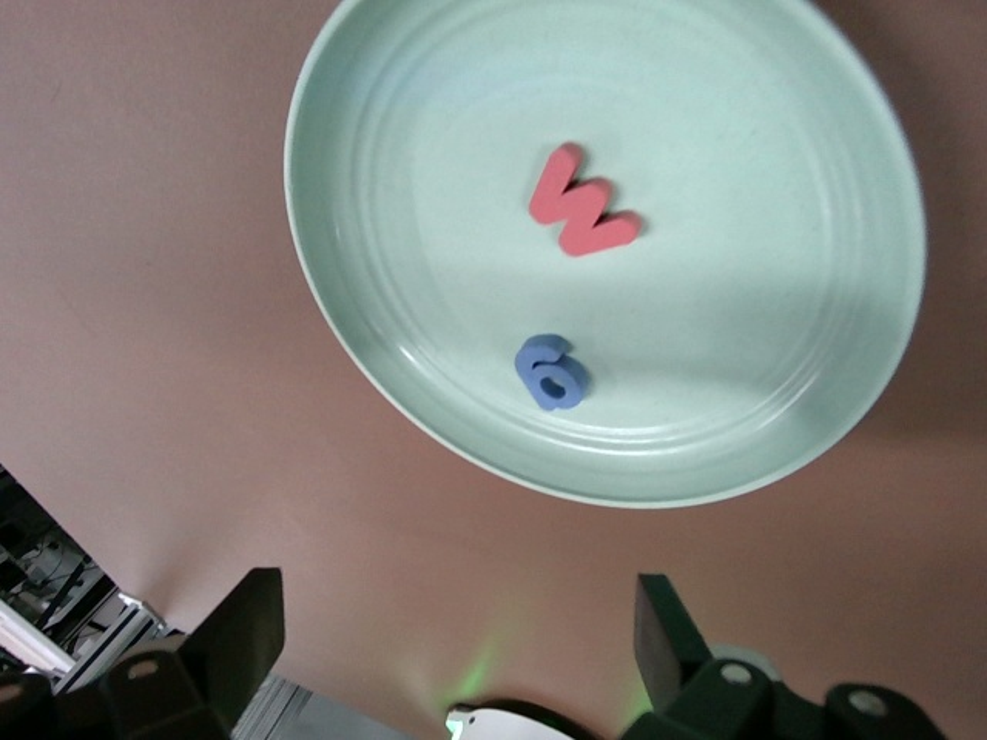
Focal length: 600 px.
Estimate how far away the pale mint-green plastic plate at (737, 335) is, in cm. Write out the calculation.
Actual span ≈ 19.5 cm
Opposite edges: (299, 253), (924, 253)
Span in the image = 924 - 299 = 625 px
Distance from the camera = focal length · actual span / span in the image = 600 · 19.5 / 625 = 18.7 cm
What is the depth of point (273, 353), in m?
0.32
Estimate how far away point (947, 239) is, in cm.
16.0
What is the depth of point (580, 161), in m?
0.18
